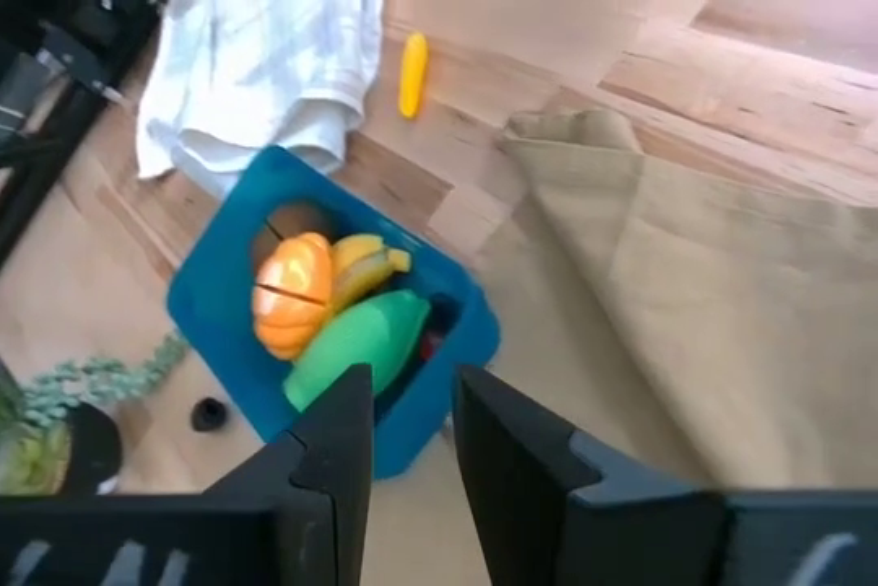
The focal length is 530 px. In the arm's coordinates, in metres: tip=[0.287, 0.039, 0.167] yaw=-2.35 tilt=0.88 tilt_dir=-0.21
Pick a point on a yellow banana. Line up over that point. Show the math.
Yellow banana: at (366, 261)
Going straight down, the gripper lands at: (594, 439)
Offset right in the picture ≈ -0.103 m
Offset up in the picture ≈ 0.102 m
Picture right, in the arm's axes = (cos(yaw), sin(yaw)) = (cos(-2.35), sin(-2.35)) = (-0.703, -0.711)
Picture up, in the arm's axes = (-sin(yaw), cos(yaw)) = (0.711, -0.703)
Move = offset right × picture right + offset up × picture up = -0.103 × (-0.703, -0.711) + 0.102 × (0.711, -0.703) = (0.145, 0.002) m
New position = tip + move = (0.287, 0.039) + (0.145, 0.002) = (0.432, 0.041) m
Length of the move = √(0.145² + 0.002²) = 0.145 m
Lined up to begin with (within 0.02 m)? 0.145 ≥ 0.02, so no
